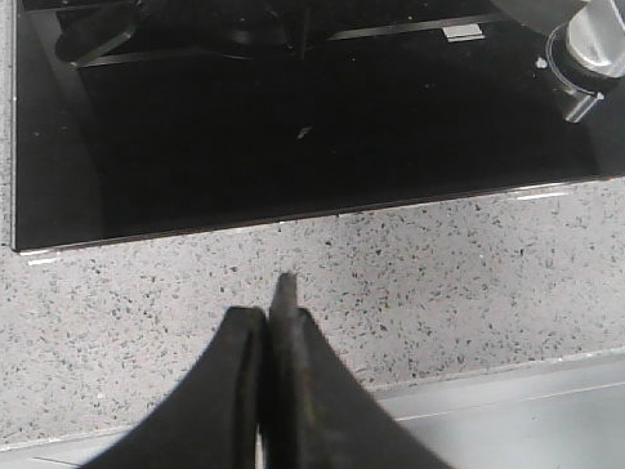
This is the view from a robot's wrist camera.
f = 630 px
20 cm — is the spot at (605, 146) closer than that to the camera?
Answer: No
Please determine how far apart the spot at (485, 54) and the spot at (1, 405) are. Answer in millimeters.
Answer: 302 mm
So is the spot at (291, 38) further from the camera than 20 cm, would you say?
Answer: Yes
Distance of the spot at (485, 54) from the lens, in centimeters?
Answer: 35.8 cm
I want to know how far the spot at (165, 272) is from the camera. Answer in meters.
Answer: 0.299 m
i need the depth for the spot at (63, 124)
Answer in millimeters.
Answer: 321 mm
